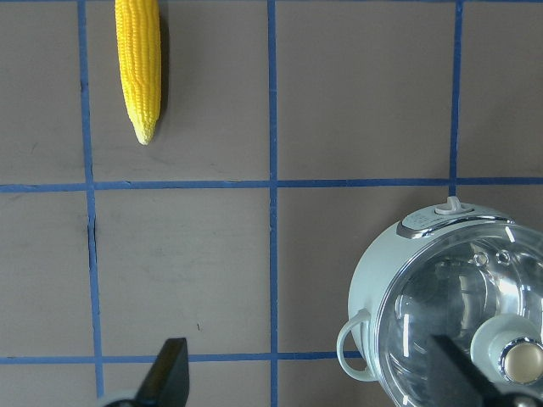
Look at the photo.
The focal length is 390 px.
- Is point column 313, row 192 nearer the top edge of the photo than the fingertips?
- yes
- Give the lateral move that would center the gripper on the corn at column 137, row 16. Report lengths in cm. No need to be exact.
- left 17 cm
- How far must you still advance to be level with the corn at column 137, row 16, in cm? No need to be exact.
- 32 cm
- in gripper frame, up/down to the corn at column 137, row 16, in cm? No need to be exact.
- up 24 cm
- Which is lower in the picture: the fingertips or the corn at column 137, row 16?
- the fingertips
